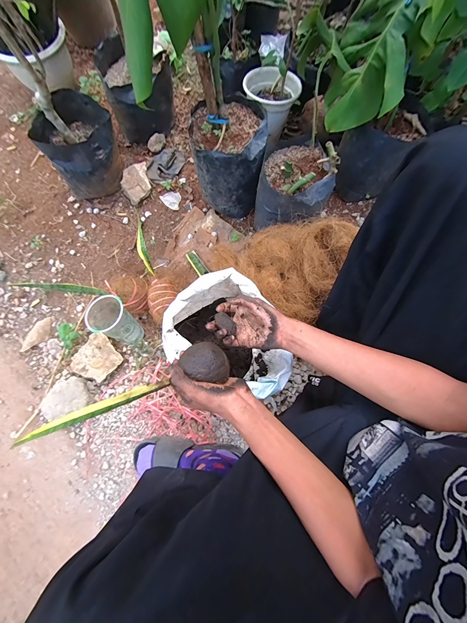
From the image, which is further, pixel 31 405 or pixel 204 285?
pixel 31 405

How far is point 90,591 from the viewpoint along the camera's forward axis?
0.17 m

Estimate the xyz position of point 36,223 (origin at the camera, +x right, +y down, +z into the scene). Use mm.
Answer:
(-626, -279, 802)

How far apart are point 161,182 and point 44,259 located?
1.415ft

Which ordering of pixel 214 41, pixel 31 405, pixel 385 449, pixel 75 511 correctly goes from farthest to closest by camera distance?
1. pixel 31 405
2. pixel 75 511
3. pixel 214 41
4. pixel 385 449

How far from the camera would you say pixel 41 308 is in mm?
738

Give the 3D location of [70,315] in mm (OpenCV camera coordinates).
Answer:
(-475, 13, 736)

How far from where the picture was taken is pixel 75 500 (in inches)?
23.37

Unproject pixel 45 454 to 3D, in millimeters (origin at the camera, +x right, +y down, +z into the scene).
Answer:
(-463, 351, 619)

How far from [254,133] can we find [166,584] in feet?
2.49

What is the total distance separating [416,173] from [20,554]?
1016mm

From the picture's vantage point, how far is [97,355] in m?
0.67

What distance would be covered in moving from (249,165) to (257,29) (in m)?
0.81

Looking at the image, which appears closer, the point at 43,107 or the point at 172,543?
the point at 172,543

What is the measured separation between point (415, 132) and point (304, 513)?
2.712ft

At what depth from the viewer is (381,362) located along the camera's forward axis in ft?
1.17

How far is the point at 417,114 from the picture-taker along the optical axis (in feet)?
2.03

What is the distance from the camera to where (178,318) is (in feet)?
1.90

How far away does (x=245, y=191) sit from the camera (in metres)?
0.67

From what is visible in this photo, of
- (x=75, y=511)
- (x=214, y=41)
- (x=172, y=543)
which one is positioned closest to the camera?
(x=172, y=543)

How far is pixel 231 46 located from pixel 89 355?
966 mm

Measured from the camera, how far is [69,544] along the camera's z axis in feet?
1.90

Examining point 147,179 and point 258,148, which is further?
point 147,179
